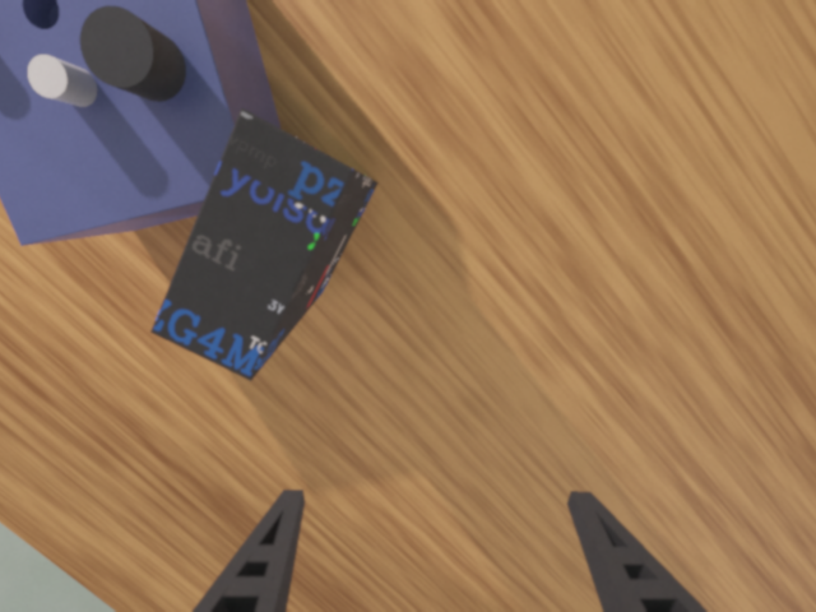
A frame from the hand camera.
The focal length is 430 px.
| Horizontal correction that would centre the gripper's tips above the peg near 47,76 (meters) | 0.166 |
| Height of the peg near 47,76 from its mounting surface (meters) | 0.015 |
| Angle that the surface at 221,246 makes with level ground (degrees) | 0 |
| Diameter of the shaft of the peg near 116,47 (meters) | 0.023 |
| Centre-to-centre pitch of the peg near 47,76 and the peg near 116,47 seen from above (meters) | 0.030 |
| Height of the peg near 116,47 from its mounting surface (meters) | 0.022 |
